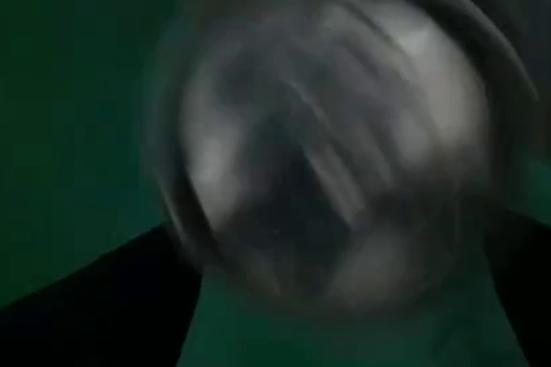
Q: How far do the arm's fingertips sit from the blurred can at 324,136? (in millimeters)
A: Something like 44 millimeters.
